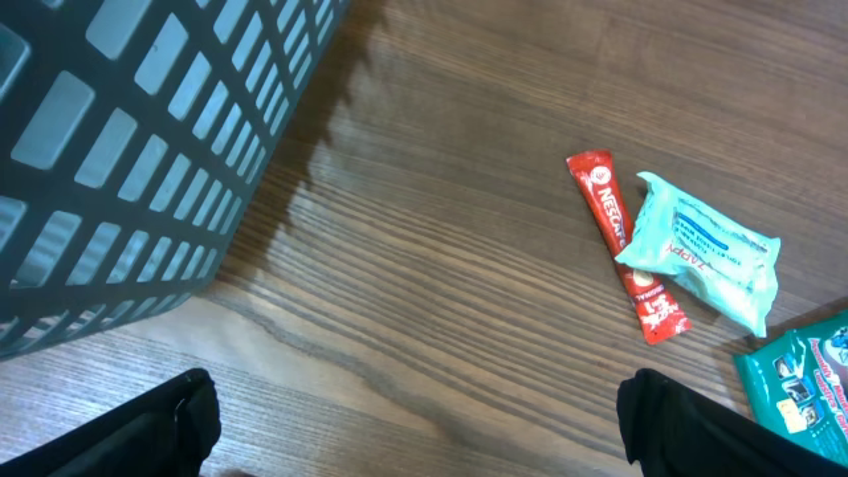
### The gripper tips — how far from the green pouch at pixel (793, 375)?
353 mm

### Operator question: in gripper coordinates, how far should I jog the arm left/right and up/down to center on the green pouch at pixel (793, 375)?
269 mm right, then 155 mm down

